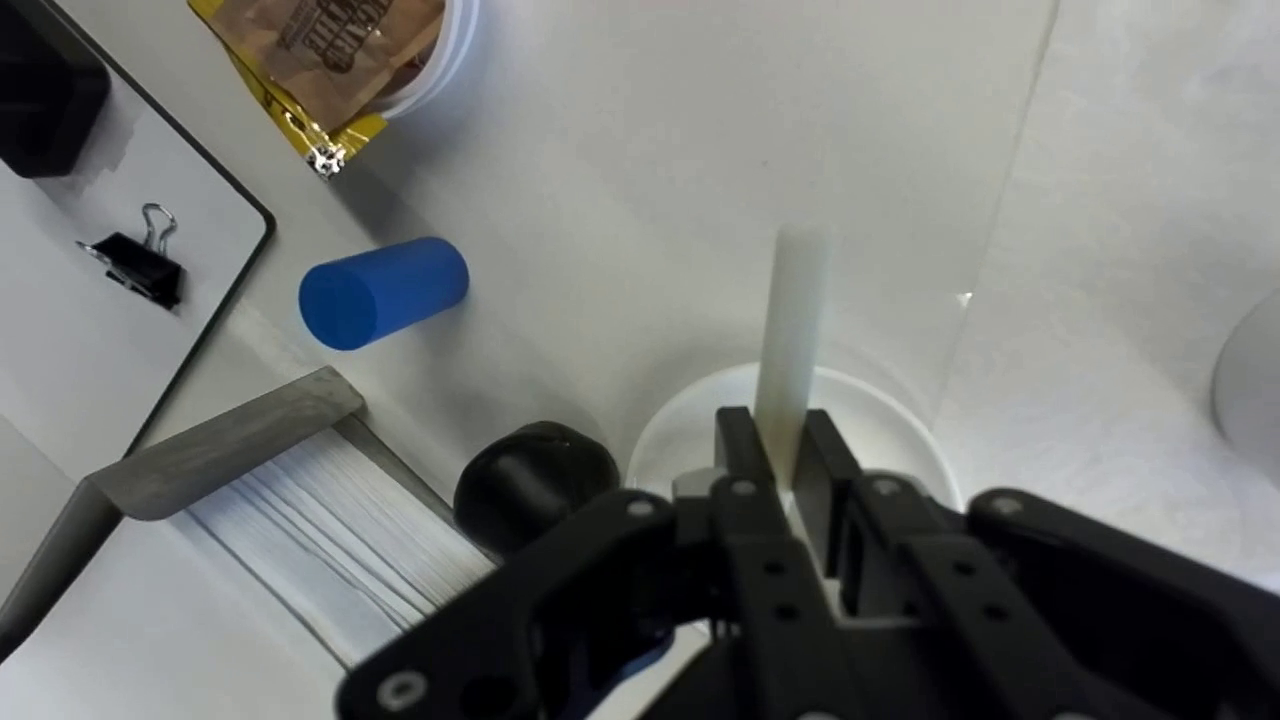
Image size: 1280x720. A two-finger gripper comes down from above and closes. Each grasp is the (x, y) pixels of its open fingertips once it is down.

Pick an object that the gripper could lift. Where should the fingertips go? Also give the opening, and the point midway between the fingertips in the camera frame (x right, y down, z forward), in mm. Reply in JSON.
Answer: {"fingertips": [[362, 221], [417, 353]], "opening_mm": 52, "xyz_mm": [-94, -28, 272]}

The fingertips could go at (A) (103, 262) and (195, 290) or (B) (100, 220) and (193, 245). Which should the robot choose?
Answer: A

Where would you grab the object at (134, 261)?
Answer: [[91, 224], [204, 311]]

